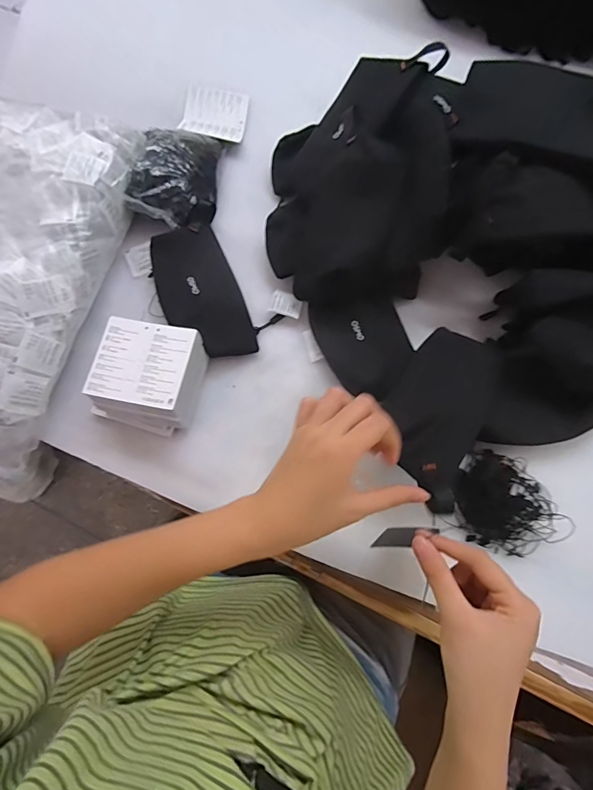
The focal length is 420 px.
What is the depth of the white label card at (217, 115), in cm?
61.0
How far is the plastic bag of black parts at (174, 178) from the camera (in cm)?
55.5
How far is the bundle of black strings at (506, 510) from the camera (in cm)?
42.5
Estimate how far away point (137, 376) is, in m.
0.432
